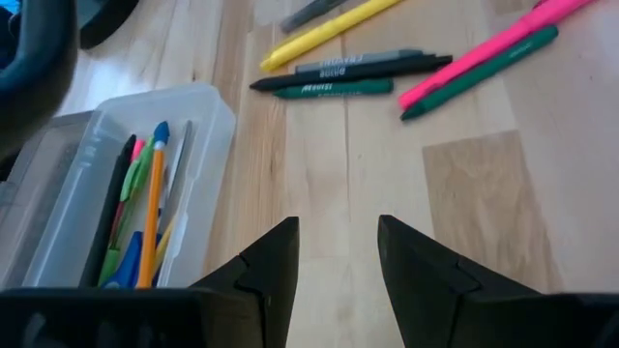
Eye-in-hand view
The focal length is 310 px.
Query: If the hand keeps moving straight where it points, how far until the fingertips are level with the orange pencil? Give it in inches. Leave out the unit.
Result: 6.4
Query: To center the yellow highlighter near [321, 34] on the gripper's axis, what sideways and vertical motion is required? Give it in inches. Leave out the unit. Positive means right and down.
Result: -0.1, -3.0
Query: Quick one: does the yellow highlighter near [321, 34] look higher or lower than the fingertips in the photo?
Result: higher
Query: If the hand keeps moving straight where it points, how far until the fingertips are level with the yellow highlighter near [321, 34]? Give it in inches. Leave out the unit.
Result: 6.0
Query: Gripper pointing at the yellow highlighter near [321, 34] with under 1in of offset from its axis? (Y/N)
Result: N
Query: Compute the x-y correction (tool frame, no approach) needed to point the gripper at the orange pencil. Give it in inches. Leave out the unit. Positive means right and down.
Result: -5.4, -0.1
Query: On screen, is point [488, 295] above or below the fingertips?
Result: below
